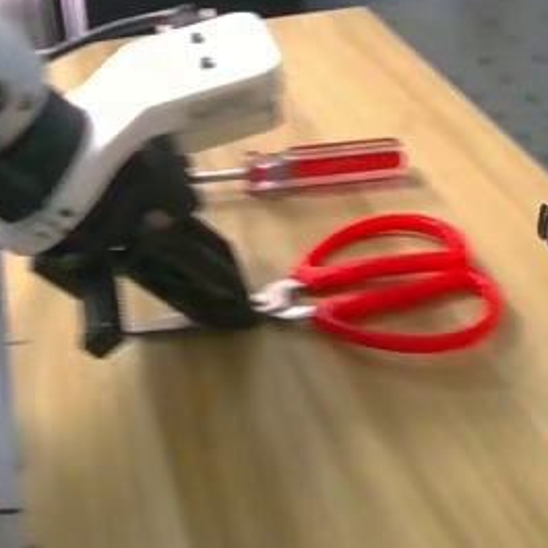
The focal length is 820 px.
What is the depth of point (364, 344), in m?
0.320
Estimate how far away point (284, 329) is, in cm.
33.1
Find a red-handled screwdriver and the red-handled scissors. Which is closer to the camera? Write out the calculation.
Red-handled screwdriver: pixel (358, 162), depth ~ 41.7 cm
Red-handled scissors: pixel (441, 271), depth ~ 35.3 cm
Comparison: 35.3 < 41.7
Closer: red-handled scissors
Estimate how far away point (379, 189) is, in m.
0.413
